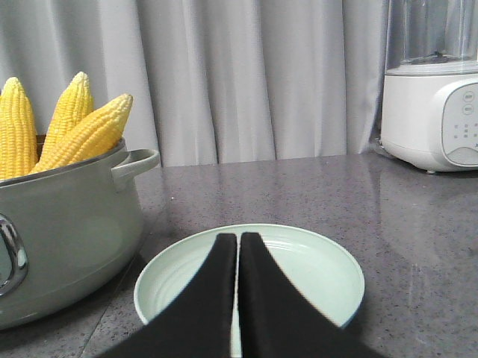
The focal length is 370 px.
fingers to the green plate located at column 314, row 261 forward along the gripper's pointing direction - 20.5 centimeters
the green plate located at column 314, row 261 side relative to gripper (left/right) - right
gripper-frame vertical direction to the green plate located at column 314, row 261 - down
